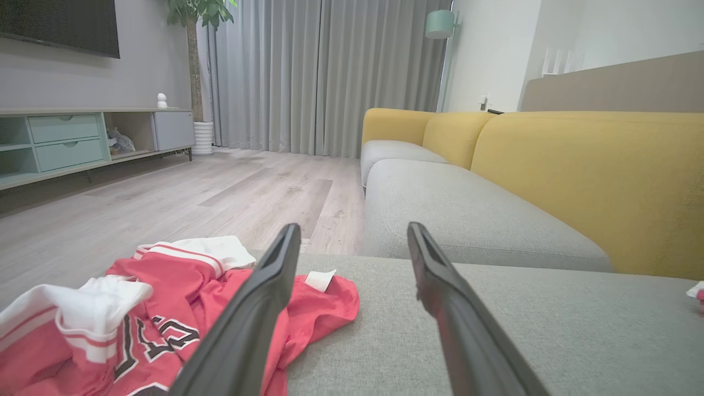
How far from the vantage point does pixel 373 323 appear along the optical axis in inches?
10.98

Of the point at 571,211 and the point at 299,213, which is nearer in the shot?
the point at 571,211

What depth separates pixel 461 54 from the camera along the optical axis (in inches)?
107.10

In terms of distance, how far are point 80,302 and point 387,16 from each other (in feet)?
12.650

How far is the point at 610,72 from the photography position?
3.452ft

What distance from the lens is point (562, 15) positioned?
149.6 cm

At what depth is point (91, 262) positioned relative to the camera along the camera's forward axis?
962 mm

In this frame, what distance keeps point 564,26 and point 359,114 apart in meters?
2.325

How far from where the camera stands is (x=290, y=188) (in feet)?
6.785

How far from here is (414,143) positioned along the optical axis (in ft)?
8.947

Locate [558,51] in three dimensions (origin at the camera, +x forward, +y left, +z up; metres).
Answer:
(1.528, -1.214, 0.939)

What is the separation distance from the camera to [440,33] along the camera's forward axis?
2.768 meters

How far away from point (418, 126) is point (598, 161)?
205.9cm

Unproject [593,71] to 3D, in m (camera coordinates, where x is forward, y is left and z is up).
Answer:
(1.137, -1.066, 0.614)

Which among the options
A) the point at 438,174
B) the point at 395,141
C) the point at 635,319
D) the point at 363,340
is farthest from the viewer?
the point at 395,141

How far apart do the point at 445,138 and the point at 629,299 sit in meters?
1.837

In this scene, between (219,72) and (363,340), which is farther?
(219,72)

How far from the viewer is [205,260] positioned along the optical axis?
312mm

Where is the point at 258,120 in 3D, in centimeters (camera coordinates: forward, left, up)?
(357.0, 126.1, 119.6)

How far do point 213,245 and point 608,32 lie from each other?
6.771 feet

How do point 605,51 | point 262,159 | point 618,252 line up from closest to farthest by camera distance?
point 618,252
point 605,51
point 262,159

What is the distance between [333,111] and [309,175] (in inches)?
55.07
